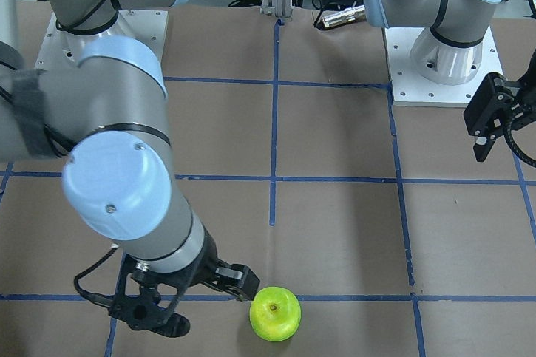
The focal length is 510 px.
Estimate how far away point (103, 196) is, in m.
0.388
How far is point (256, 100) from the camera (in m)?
1.059
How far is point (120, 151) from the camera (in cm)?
40.2
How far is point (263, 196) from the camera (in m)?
0.950
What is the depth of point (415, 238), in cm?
91.8
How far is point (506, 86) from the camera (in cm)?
46.1
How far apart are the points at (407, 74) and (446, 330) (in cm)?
55.8
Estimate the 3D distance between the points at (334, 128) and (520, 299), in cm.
47.2
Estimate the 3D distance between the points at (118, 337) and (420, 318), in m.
0.483
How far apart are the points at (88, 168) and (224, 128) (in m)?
0.645
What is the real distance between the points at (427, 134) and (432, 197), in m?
0.153
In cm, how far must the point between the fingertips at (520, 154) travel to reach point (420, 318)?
37.7
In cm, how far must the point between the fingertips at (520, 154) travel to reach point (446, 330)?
37.9
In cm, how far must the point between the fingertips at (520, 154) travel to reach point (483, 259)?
38.7
